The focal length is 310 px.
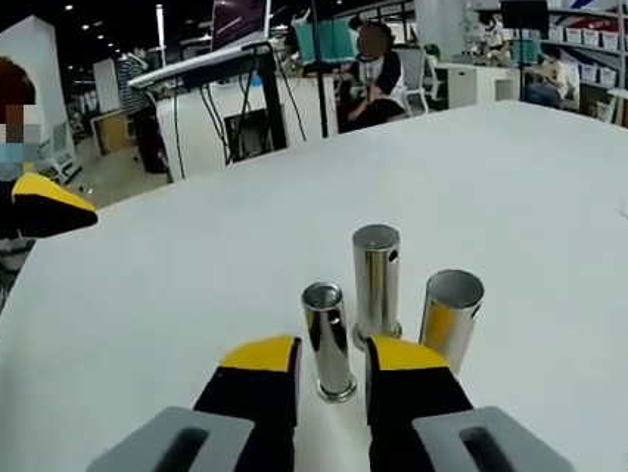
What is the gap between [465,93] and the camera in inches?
107.22

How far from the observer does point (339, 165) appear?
38.4 cm

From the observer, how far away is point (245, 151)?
228.4cm

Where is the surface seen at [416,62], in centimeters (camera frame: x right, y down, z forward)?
(86.0, -141.6, 220.2)

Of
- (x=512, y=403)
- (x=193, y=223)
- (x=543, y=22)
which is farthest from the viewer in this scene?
(x=543, y=22)

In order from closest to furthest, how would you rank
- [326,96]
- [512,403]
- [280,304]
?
[512,403] < [280,304] < [326,96]

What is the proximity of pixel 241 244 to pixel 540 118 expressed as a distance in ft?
2.316

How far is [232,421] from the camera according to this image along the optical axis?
2.57 inches

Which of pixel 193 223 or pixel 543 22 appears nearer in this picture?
pixel 193 223

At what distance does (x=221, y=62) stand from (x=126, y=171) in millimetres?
3472

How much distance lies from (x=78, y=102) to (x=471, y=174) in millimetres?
5614

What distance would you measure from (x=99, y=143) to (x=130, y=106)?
1.791 m

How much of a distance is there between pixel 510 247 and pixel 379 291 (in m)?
0.139

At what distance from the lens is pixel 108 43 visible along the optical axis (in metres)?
3.631

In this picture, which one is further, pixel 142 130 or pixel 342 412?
pixel 142 130

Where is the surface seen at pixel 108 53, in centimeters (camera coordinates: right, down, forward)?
(-349.4, -292.0, 371.4)

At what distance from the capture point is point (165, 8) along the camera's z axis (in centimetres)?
361.6

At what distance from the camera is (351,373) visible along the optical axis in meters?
0.140

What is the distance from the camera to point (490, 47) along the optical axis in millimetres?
3139

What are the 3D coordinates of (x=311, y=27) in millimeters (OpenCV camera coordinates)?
(-14, -1145, 1448)

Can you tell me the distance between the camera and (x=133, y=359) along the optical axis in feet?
0.503

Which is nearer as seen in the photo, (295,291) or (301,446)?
(301,446)

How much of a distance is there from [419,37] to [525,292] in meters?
6.143
